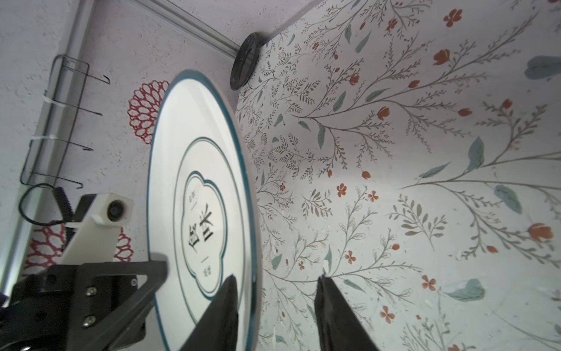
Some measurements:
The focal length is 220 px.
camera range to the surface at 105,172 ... 500 millimeters
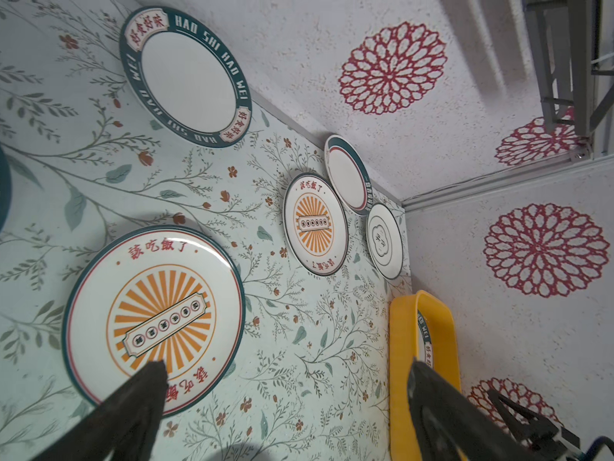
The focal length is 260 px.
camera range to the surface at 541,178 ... 677 millimeters
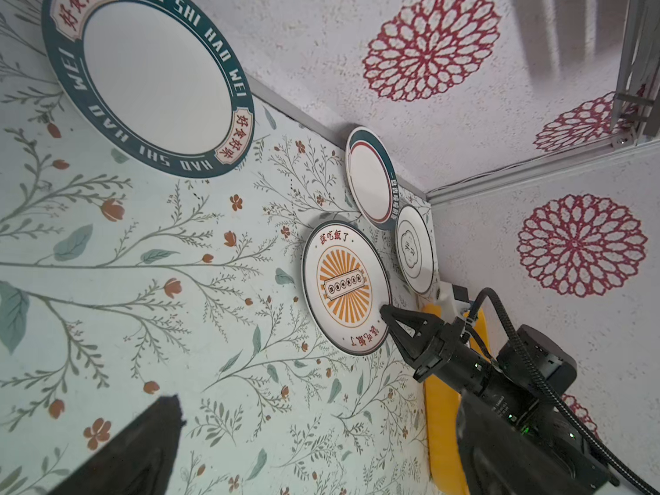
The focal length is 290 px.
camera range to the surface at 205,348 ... 265 millimeters
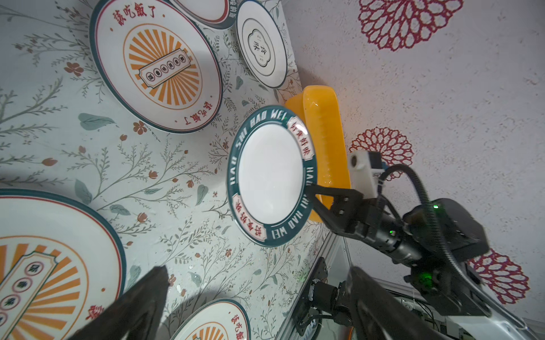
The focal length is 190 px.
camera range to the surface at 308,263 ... 552 millimeters
